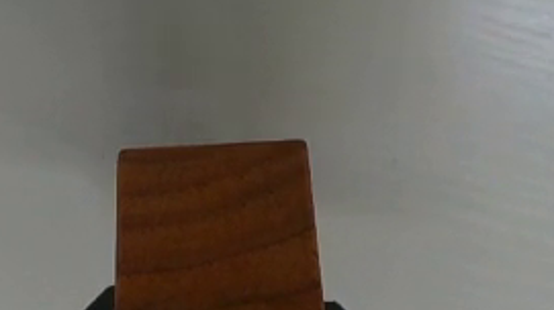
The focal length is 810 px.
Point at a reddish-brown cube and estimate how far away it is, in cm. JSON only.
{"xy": [215, 268], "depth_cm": 11.7}
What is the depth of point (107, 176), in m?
0.19
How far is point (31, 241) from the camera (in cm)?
21.1
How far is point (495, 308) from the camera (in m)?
0.20
